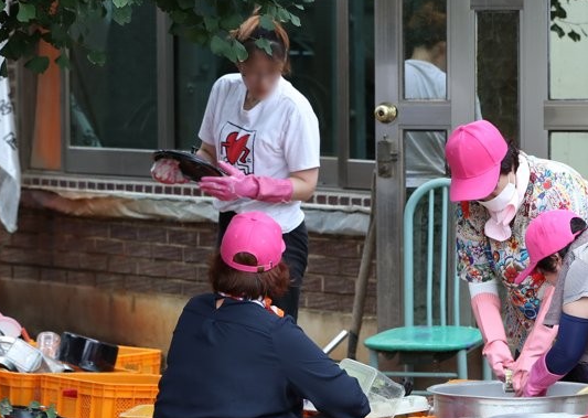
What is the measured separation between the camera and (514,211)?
41.2 ft

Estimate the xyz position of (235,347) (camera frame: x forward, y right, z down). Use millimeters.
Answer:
(11937, -199, 472)

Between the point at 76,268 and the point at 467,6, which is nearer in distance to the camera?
the point at 467,6

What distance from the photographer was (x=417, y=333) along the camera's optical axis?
15.4m

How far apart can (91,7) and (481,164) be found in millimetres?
1495

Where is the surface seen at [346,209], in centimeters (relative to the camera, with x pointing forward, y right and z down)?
(1826, 28, 0)

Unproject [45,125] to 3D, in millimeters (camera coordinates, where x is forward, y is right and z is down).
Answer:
(21857, -1541, -521)

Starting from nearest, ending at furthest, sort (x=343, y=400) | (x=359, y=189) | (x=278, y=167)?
1. (x=343, y=400)
2. (x=278, y=167)
3. (x=359, y=189)

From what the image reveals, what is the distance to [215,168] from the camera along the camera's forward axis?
1448cm

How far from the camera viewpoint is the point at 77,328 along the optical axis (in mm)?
21615

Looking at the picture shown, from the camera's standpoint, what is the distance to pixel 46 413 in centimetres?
1459

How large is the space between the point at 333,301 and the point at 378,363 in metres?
2.95

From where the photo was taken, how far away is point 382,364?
16244mm

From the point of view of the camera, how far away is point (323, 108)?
1881 cm

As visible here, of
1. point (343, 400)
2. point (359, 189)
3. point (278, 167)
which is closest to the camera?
point (343, 400)

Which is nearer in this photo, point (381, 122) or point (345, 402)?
point (345, 402)

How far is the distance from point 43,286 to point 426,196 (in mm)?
6274

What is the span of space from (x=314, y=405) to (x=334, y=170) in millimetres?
6583

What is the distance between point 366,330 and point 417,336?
2807 millimetres

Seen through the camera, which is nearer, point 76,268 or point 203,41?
point 203,41

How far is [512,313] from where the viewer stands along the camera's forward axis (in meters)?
13.4

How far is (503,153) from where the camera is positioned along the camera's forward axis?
1227 cm

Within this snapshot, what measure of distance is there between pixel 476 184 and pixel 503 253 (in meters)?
0.62
